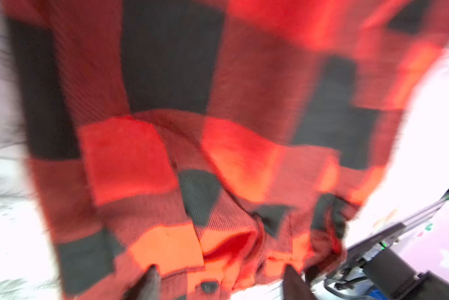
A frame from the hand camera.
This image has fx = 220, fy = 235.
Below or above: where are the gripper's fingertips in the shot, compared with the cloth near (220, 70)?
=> Below
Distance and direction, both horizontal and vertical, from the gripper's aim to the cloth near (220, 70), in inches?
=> Left: 0.0 inches / up: 2.9 inches
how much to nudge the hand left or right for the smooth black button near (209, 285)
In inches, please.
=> Left: 0.3 inches
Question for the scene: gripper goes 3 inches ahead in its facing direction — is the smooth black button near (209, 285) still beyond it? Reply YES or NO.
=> NO
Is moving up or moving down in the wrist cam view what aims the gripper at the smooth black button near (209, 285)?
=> Down
